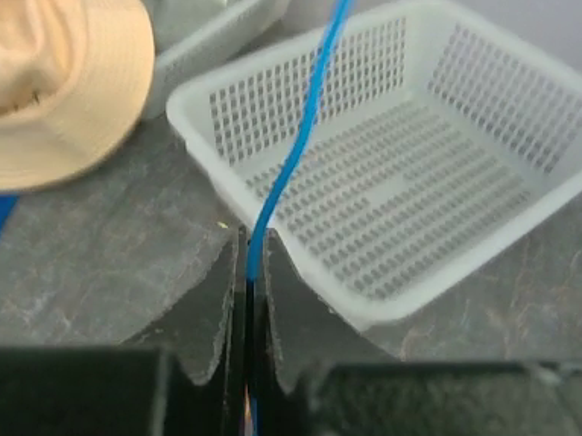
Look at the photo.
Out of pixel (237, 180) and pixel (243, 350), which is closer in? pixel (243, 350)
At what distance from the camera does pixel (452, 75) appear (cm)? 63.7
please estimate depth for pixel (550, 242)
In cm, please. 56.1
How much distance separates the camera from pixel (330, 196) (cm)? 56.1
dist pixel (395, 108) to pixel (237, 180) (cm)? 28.5
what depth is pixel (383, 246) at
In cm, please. 53.2
